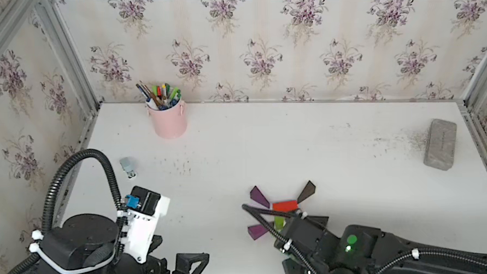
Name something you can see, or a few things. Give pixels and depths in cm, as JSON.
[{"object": "pink pen holder cup", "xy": [168, 128], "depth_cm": 112.9}, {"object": "grey board eraser", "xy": [441, 138], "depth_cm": 110.4}]
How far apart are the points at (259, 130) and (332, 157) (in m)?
0.222
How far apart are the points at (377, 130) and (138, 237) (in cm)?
81.6
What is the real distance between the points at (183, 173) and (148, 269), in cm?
55.9
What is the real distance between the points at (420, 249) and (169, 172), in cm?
71.3
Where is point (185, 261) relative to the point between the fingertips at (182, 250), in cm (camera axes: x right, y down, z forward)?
2.5, -1.4, -9.9
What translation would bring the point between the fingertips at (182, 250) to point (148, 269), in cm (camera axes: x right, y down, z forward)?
-2.0, -0.4, -10.2
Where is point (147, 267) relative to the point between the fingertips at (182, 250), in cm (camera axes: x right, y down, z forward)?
-2.2, -0.7, -10.2
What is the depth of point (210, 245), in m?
0.942
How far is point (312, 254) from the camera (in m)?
0.602
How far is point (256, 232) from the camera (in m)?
0.936
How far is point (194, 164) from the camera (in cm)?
108.4
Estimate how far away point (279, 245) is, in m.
0.624
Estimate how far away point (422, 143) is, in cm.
113.3
